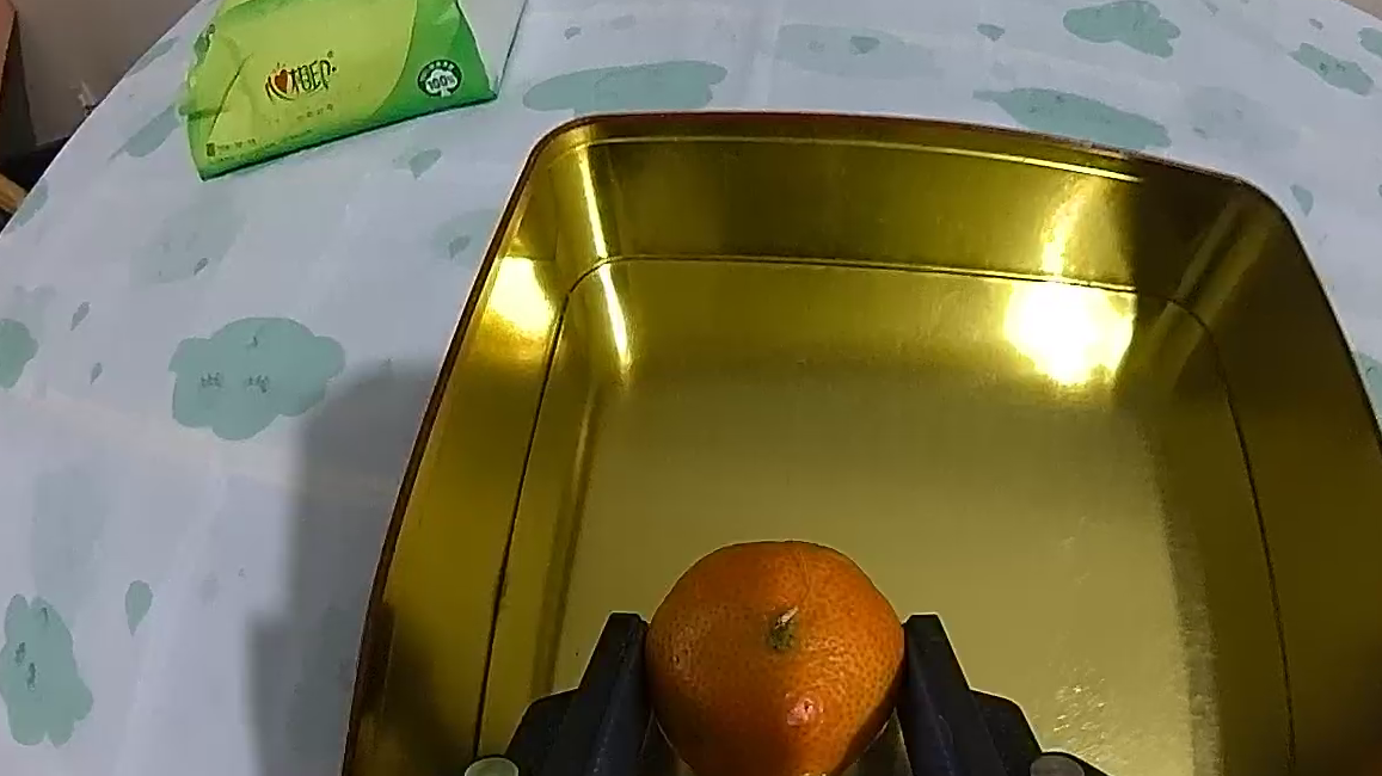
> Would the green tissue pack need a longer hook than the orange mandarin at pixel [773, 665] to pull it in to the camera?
yes
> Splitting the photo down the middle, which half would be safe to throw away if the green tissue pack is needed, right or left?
right
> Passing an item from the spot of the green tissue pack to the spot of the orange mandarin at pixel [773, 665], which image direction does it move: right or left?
right
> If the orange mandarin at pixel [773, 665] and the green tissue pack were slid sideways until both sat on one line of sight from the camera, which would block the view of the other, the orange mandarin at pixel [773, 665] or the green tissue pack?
the orange mandarin
